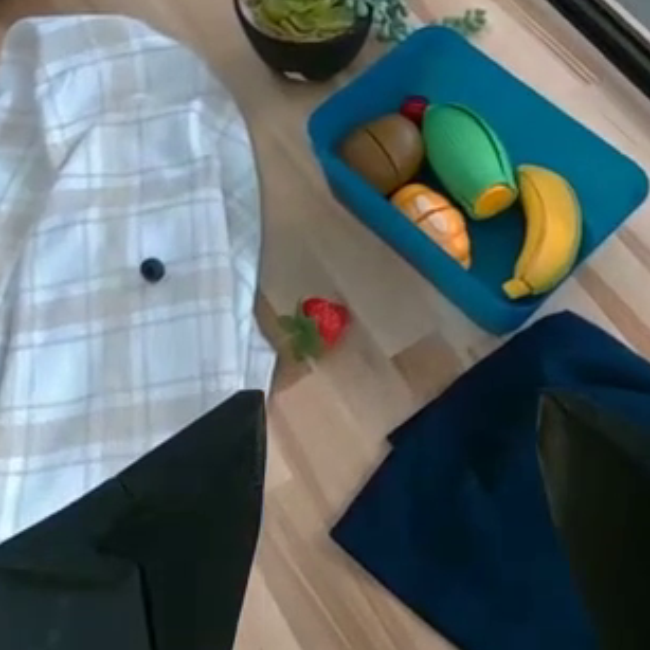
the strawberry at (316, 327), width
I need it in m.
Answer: Probably around 0.041 m.
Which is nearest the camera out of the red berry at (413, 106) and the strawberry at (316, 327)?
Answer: The strawberry is in front.
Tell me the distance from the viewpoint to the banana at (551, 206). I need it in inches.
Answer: Roughly 17.4 in from the viewpoint.
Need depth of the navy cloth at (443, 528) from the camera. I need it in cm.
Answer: The camera is 39.1 cm from the navy cloth at (443, 528).
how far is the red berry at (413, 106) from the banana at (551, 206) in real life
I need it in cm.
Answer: roughly 12.3 cm
